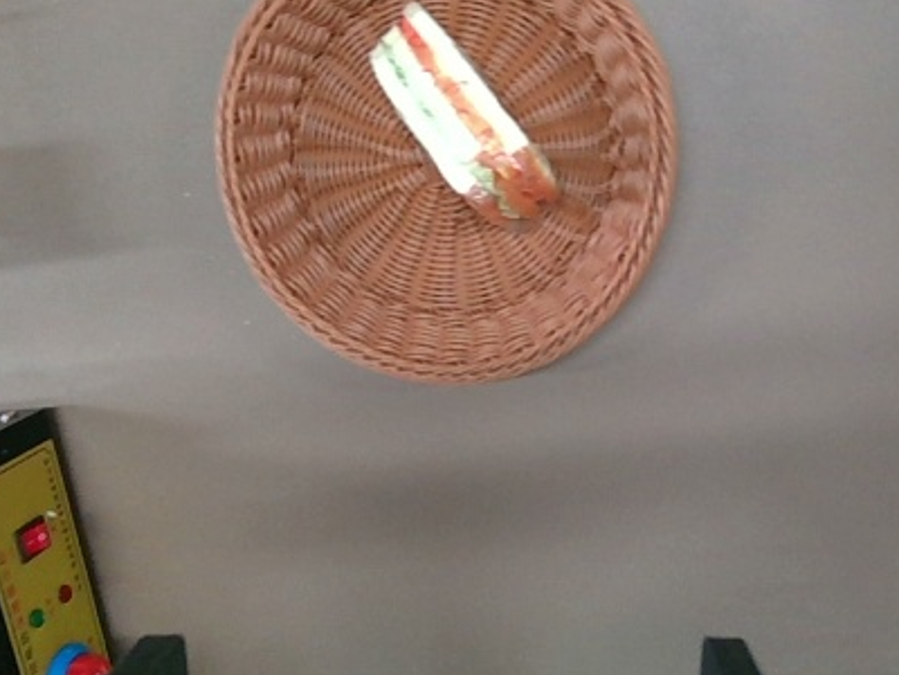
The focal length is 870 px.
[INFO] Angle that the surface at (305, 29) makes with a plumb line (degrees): 33
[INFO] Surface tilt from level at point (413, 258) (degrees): 2
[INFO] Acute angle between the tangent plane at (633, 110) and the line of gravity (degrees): 29
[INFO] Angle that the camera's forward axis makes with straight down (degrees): 16
